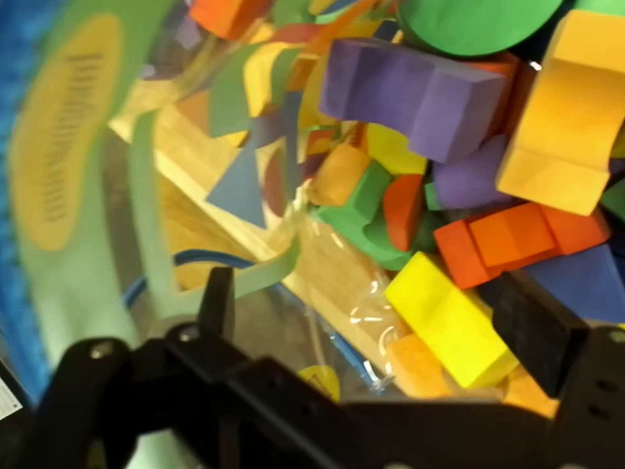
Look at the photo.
[INFO] lens-to-yellow block at (450, 322) distance: 11.0 inches.
[INFO] the purple arch block at (415, 98)/the spot at pixel (13, 133) farther from lens: The purple arch block at (415, 98).
[INFO] spatial distance the yellow block at (450, 322) to the purple arch block at (415, 98): 5.0 inches.
[INFO] lens-to-spot at pixel (428, 33) distance: 10.0 inches.
[INFO] depth at the orange arch block at (587, 111): 8.3 inches.
[INFO] farthest of the spot at pixel (521, 228) and the spot at pixel (524, 127): The spot at pixel (521, 228).
[INFO] range offset the spot at pixel (137, 335) behind the spot at pixel (300, 426): 4.8 inches.
